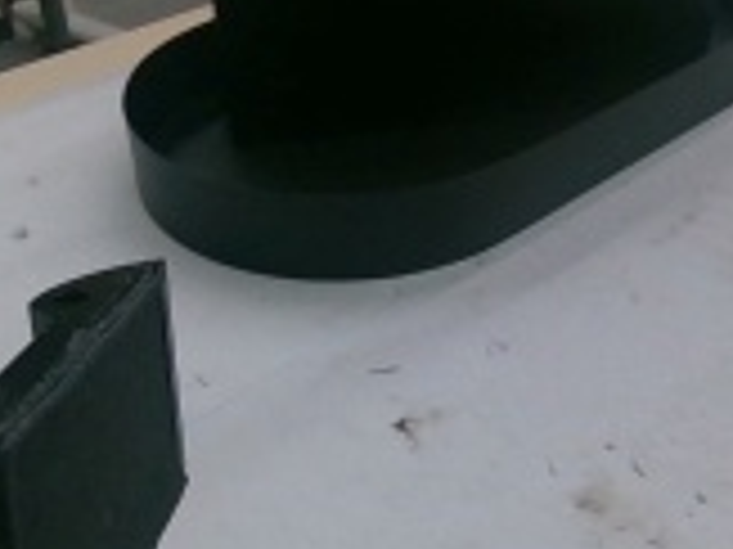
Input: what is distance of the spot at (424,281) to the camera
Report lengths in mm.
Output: Around 298 millimetres.
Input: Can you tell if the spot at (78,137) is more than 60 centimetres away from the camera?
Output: No.
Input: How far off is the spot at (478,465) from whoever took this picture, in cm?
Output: Around 23.6 centimetres.
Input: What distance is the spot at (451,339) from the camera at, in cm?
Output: Its depth is about 27.5 centimetres.
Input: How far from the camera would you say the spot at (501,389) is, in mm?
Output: Maybe 258 millimetres.
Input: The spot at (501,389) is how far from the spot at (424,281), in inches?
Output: The distance is about 2.1 inches.
